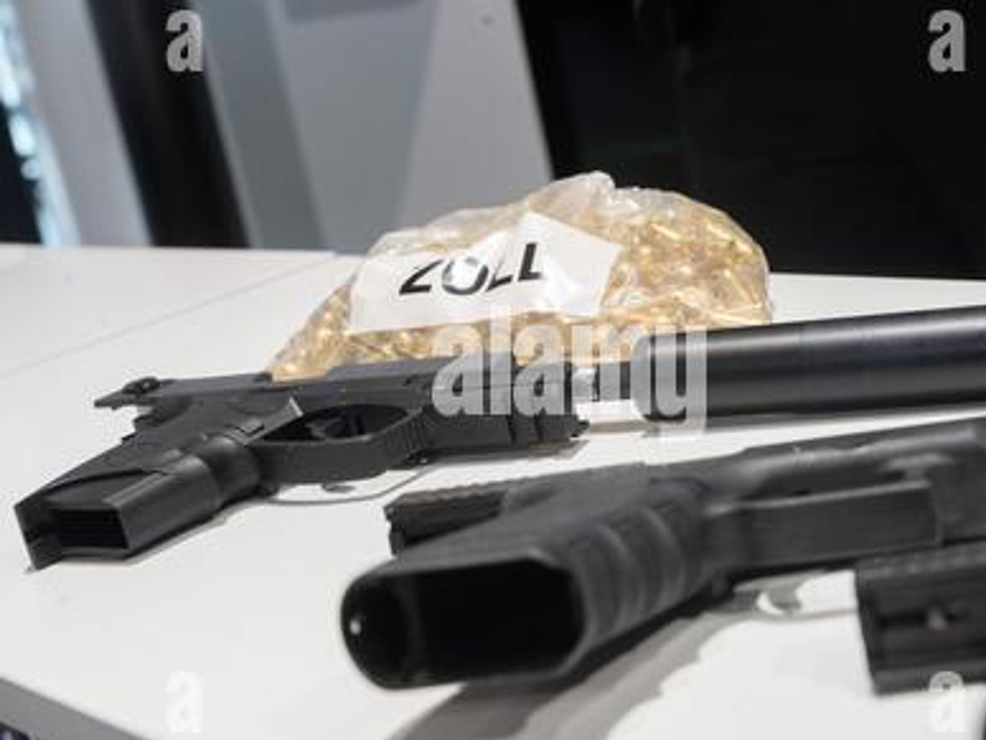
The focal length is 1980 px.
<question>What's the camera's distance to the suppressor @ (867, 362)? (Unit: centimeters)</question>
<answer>62 centimeters</answer>
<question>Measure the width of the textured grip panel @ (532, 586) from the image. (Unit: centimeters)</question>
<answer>4 centimeters</answer>
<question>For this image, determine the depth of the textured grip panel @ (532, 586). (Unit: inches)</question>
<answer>19 inches</answer>
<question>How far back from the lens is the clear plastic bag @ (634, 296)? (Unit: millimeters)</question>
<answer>734 millimeters</answer>
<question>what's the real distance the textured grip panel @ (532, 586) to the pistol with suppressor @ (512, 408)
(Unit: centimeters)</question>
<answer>19 centimeters</answer>
